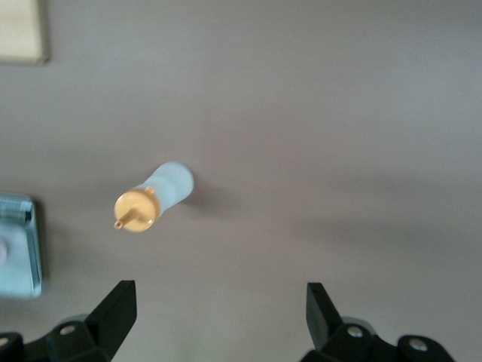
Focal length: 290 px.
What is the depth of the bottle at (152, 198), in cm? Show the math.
Physical size ≈ 4.7 cm
Edge pixels: (141, 184), (163, 212)
Size in pixels = √((163 − 141)² + (212 − 184)²) = 36 px
Distance from the camera = focal length × physical size / size in pixels = 290 × 4.7 / 36 = 37.9 cm
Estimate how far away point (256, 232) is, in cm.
52.3
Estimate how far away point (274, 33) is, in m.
0.44
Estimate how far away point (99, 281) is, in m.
0.58
